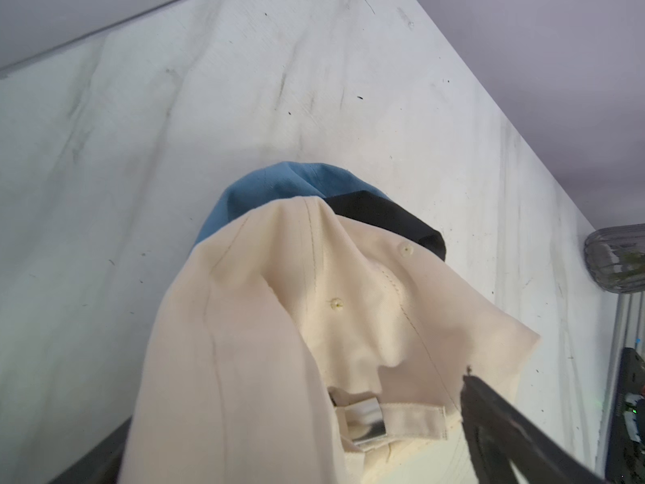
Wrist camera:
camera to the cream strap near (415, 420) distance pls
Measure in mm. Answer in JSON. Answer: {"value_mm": 154}
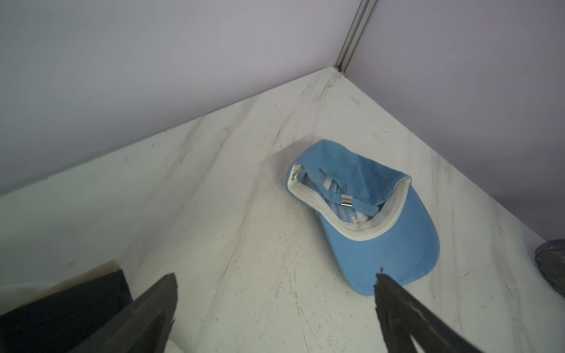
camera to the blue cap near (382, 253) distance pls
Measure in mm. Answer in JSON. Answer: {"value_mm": 313}
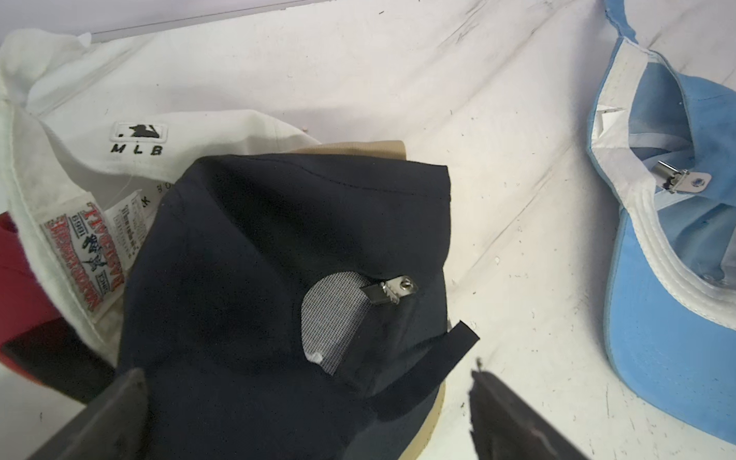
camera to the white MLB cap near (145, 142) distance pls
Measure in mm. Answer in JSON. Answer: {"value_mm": 180}
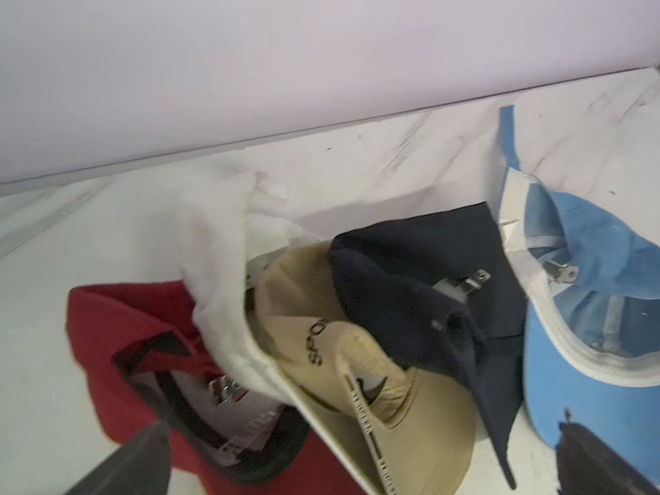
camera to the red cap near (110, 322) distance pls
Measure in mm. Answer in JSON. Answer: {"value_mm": 247}
